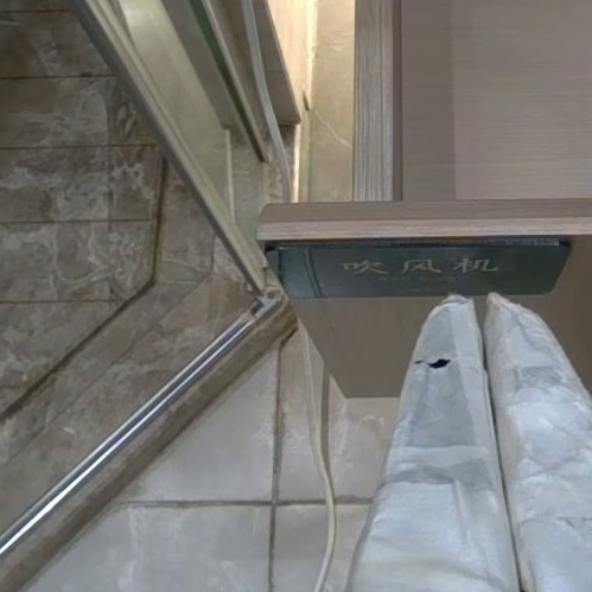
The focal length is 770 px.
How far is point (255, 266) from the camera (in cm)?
49.3
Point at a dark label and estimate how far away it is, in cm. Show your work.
Position in the image: (422, 266)
Opposite edges: (279, 271), (565, 264)
Size in pixels = sqrt((565 - 279)^2 + (271 - 264)^2) = 286 px
True size: about 8.3 cm
Distance = focal length * true size / size in pixels = 770 * 8.3 / 286 = 22.3 cm
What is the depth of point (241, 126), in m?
0.49
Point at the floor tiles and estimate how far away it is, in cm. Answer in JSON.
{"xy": [125, 587], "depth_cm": 50.8}
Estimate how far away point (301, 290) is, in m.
0.23
